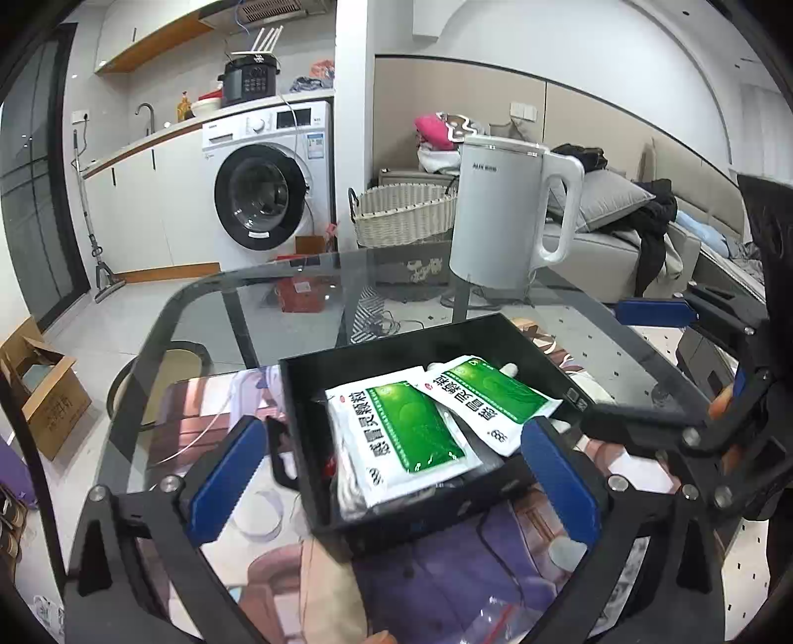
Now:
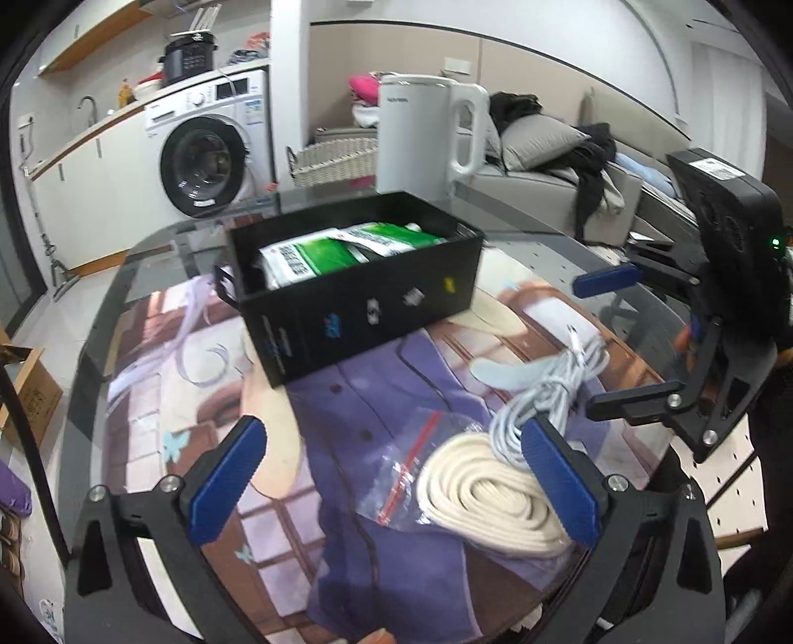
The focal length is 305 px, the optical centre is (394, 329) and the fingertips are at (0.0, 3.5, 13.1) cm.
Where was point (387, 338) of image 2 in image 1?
[470, 515]
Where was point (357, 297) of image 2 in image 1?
[449, 499]
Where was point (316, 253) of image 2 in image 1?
[399, 417]
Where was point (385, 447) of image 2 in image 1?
[453, 639]
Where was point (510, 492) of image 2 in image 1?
out of view
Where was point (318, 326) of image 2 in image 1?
[401, 524]
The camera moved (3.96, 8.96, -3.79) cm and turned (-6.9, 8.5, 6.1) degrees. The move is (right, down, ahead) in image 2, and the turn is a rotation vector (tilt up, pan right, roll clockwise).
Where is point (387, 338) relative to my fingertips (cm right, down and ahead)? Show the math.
Same point in image 1: (470, 515)
Lens distortion: too large to triangulate
Estimated depth ≈ 22.5 cm
Right of the camera = (x - centre x) · depth / focal length = (387 - 394) · 22.5 / 305 = -0.5 cm
Down from the camera = (y - centre y) · depth / focal length = (338 - 329) · 22.5 / 305 = 0.7 cm
From the fingertips = (right, down, depth) - fingertips = (-0.5, 0.7, 22.5) - (0.0, 3.5, 13.1) = (-0.5, -2.8, 9.4) cm
If I closed now, would that point be between the fingertips? no
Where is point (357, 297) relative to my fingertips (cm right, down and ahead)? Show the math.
Same point in image 1: (449, 499)
Lens distortion: too large to triangulate
Estimated depth ≈ 18.6 cm
Right of the camera = (x - centre x) · depth / focal length = (357 - 394) · 18.6 / 305 = -2.3 cm
Down from the camera = (y - centre y) · depth / focal length = (297 - 329) · 18.6 / 305 = -2.0 cm
From the fingertips = (right, down, depth) - fingertips = (-2.3, -2.0, 18.6) - (0.0, 3.5, 13.1) = (-2.3, -5.5, 5.5) cm
If I closed now, would that point be between the fingertips? no
